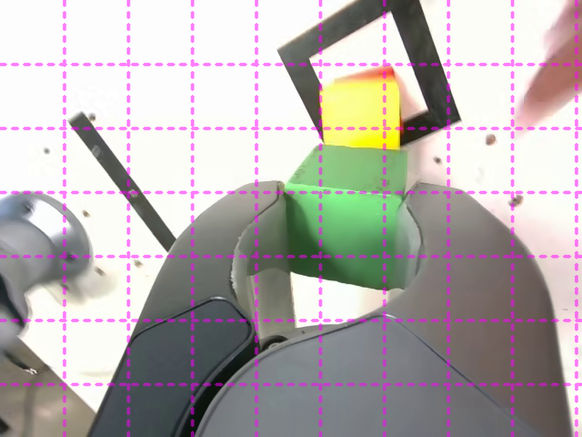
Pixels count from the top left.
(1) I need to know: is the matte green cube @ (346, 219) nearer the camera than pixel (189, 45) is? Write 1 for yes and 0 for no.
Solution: 1
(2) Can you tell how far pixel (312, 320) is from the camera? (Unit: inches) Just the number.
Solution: 14.2
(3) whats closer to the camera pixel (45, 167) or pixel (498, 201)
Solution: pixel (498, 201)
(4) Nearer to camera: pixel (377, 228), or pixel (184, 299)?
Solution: pixel (184, 299)
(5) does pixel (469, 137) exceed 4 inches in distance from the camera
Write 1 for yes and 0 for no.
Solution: 1
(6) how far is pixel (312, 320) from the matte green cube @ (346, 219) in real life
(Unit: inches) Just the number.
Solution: 10.7
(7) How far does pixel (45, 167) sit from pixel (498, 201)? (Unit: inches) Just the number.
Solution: 15.8
